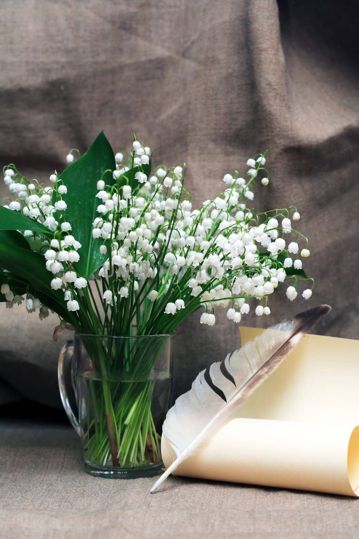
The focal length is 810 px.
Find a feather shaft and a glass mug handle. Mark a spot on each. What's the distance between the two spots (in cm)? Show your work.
Feather shaft: pixel (245, 387), depth ~ 59.0 cm
Glass mug handle: pixel (67, 382), depth ~ 62.6 cm
Offset in the image plane ~ 13.5 cm
Depth offset = 62.6 - 59.0 = 3.6 cm
Total distance = sqrt(offset in the image plane**2 + depth offset**2) = sqrt(13.5**2 + 3.6**2) = 14.0 cm
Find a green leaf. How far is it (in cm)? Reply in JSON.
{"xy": [87, 200], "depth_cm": 56.8}
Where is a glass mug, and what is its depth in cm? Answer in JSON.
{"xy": [118, 400], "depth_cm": 57.8}
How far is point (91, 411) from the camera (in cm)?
58.8
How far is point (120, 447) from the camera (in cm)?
57.9
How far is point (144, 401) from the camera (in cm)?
58.5
